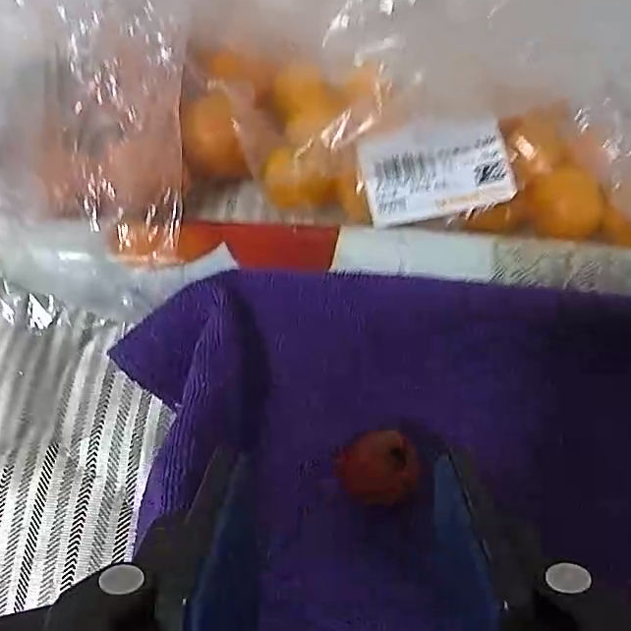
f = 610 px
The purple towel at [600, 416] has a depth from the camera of 0.195 m.
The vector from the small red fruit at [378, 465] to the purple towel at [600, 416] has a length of 0.082 m.
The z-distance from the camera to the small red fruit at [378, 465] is 0.172 m.
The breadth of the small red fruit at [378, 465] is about 0.024 m.
